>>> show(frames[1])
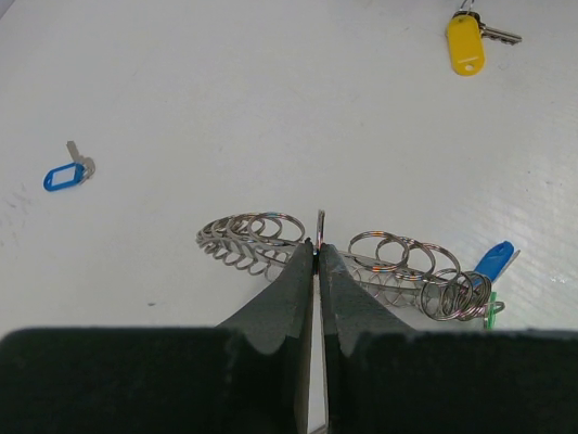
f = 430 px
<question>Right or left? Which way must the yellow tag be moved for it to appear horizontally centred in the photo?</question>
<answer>left</answer>
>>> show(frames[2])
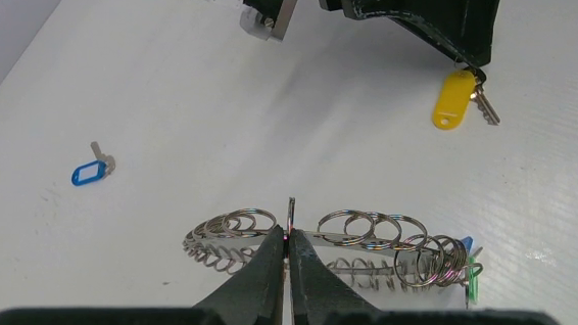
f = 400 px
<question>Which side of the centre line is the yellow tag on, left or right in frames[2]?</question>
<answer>right</answer>
